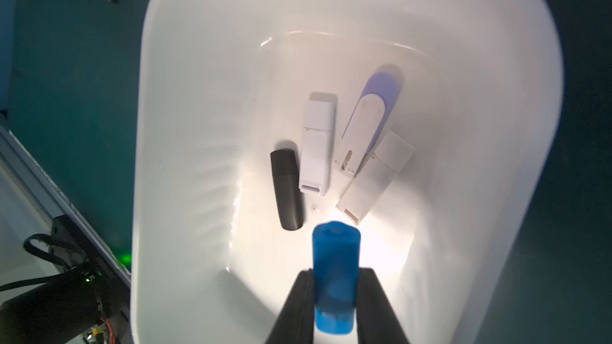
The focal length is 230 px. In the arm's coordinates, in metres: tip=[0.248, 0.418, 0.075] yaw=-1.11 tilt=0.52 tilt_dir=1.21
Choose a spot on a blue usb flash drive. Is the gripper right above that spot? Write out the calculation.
Blue usb flash drive: at (336, 263)
Where the gripper would land: (327, 289)
Offset right in the image ≈ 0.006 m
Offset up in the image ≈ 0.017 m
Image right, in the arm's axes = (cos(yaw), sin(yaw)) = (cos(-1.11), sin(-1.11)) = (0.445, -0.896)
Image up, in the arm's axes = (-sin(yaw), cos(yaw)) = (0.896, 0.445)
Move = offset right · image right + offset up · image up = 0.006 · (0.445, -0.896) + 0.017 · (0.896, 0.445) = (0.018, 0.002) m
New position = tip + move = (0.248, 0.418) + (0.018, 0.002) = (0.266, 0.420) m
Distance to move = √(0.018² + 0.002²) = 0.018 m
Lined up (within 0.02 m)? 0.018 < 0.02, so yes
